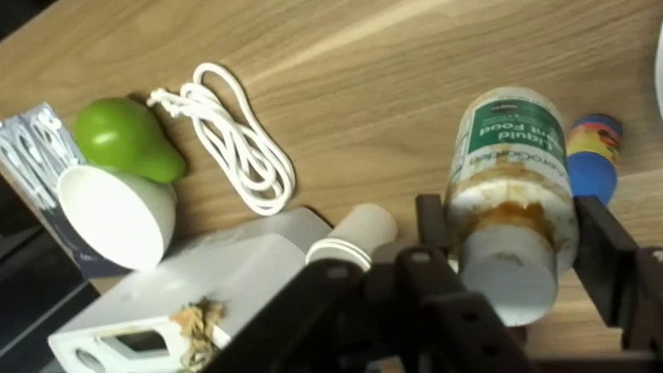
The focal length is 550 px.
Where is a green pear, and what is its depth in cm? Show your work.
Pixel: (125, 136)
Edges: (123, 174), (142, 101)
Span in the image = √((142 - 123)² + (174 - 101)²) = 75 px
Real span ≈ 6.6 cm
Distance from the camera = focal length · real span / span in the image = 550 · 6.6 / 75 = 48.4 cm
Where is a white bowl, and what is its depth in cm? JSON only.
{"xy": [117, 216], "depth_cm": 53.0}
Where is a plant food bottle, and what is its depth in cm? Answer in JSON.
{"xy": [516, 136], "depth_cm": 17.7}
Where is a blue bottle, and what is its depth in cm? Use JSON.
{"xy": [592, 162], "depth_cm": 30.5}
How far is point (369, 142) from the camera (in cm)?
43.3
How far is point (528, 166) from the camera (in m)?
0.163
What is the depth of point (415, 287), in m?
0.114
